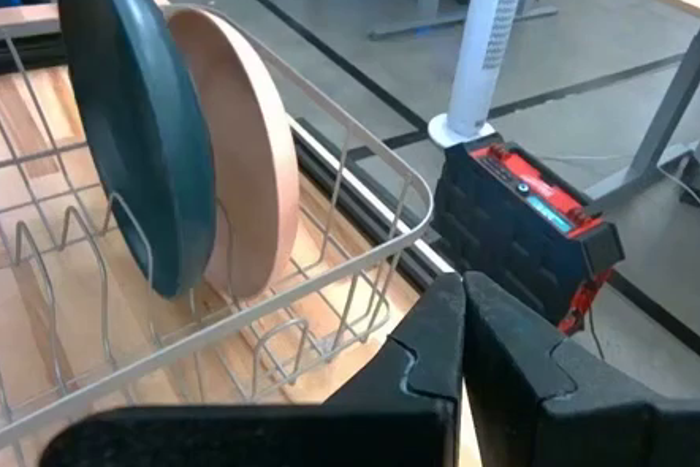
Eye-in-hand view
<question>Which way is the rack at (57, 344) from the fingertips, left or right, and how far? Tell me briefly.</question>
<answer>Looks like 25.4 centimeters left.</answer>
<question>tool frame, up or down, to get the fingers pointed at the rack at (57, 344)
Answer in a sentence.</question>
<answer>Move down.</answer>
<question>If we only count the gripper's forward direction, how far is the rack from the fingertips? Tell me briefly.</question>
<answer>Approximately 18.7 centimeters.</answer>
